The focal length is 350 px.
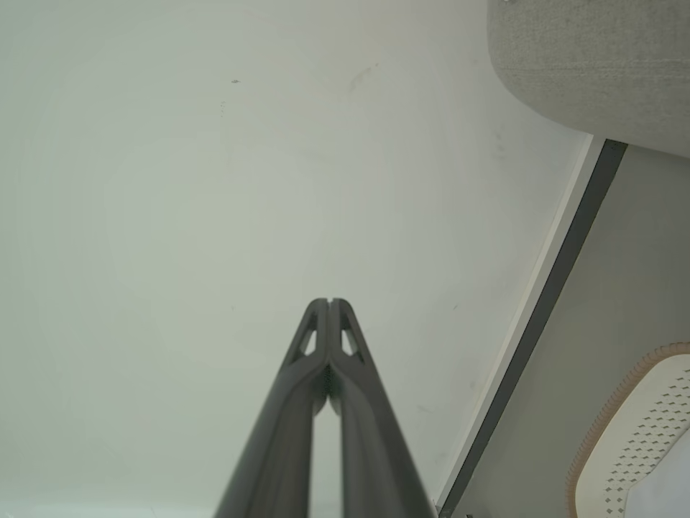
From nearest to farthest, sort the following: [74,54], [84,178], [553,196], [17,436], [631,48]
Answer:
[631,48] → [74,54] → [84,178] → [553,196] → [17,436]

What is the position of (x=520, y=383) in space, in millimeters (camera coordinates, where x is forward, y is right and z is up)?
(756, 385, -274)

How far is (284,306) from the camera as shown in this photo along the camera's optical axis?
0.628m

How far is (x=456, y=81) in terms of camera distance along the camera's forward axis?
50.1 centimetres

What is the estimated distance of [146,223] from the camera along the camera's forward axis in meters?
0.538

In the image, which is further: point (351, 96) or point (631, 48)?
point (351, 96)

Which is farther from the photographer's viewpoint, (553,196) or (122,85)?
(553,196)

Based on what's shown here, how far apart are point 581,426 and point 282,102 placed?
0.716m

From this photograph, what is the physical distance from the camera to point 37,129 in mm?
464

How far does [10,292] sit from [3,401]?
288mm

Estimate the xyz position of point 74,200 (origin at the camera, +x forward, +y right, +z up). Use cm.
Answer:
(50.9, -40.8, 8.9)

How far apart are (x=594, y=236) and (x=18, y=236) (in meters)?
0.943

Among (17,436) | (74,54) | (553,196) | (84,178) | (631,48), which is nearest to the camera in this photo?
(631,48)

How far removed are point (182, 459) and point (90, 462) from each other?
0.219m

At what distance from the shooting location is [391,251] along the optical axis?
603 mm

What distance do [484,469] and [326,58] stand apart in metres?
0.960

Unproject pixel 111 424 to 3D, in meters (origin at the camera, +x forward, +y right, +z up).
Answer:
(0.708, -0.513, -0.359)

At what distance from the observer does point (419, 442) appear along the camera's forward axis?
837 mm

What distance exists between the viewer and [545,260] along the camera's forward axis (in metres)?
0.630

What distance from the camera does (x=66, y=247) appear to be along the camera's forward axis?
0.537 meters

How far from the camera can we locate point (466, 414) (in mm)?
805

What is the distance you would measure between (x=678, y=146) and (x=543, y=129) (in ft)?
1.100

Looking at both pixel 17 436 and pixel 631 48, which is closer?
pixel 631 48
